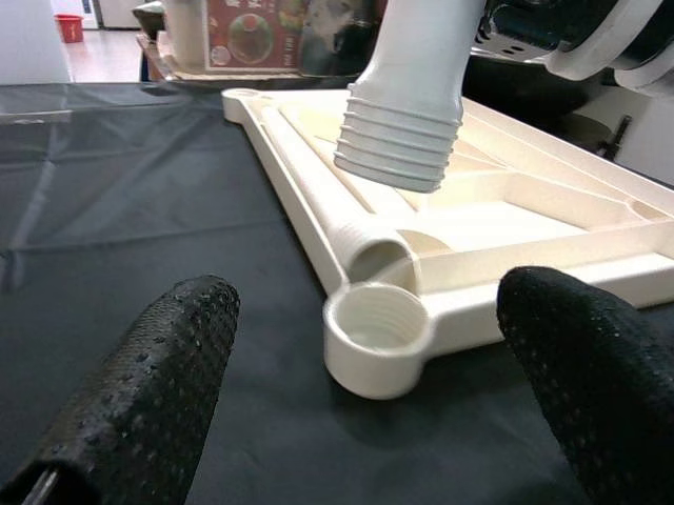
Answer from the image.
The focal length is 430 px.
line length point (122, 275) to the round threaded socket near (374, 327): 20 centimeters
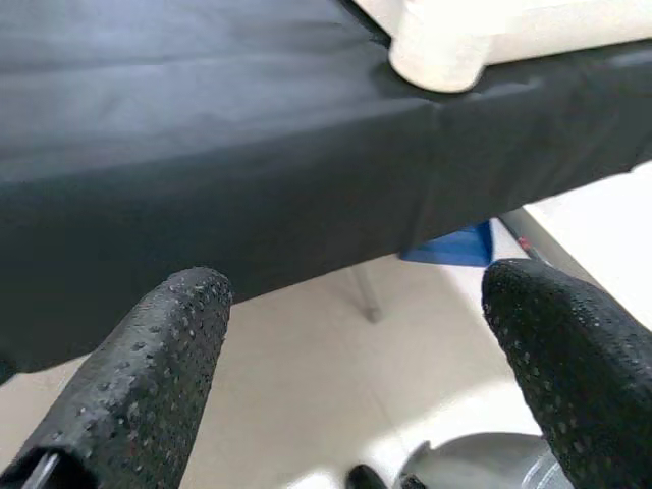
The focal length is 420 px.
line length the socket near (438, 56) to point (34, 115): 20 centimeters
